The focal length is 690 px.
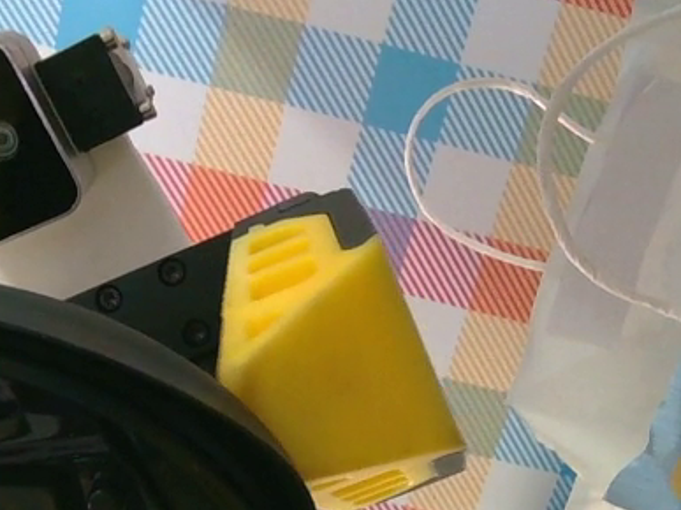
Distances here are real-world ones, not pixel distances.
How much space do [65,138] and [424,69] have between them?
2.179ft

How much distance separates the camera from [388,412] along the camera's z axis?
0.088 metres

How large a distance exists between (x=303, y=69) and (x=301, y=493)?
2.412ft

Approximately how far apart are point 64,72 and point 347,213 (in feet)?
0.262

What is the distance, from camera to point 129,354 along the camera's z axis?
64 millimetres

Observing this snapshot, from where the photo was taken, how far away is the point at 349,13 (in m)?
0.769

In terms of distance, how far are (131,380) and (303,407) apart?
2.5 cm

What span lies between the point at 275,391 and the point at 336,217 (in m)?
0.056

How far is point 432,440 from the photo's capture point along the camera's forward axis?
3.55 inches

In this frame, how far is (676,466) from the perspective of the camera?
0.250 meters

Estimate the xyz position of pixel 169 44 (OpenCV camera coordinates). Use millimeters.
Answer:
(-187, -230, 758)

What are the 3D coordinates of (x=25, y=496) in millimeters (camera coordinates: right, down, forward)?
(-39, 30, 81)

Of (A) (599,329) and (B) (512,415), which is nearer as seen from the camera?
(A) (599,329)

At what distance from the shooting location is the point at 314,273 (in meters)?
0.106

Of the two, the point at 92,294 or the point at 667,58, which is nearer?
the point at 92,294

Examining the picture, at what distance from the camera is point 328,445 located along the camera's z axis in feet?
0.271

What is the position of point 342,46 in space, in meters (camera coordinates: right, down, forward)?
(0.000, -0.226, 0.773)

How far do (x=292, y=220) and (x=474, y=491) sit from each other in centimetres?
80.1

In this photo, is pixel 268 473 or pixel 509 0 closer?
pixel 268 473

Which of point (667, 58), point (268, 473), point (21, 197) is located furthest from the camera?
point (667, 58)

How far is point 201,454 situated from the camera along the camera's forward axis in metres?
0.066

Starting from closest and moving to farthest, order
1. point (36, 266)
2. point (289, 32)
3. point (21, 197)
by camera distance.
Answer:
point (21, 197), point (36, 266), point (289, 32)

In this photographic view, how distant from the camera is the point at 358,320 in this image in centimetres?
9.1
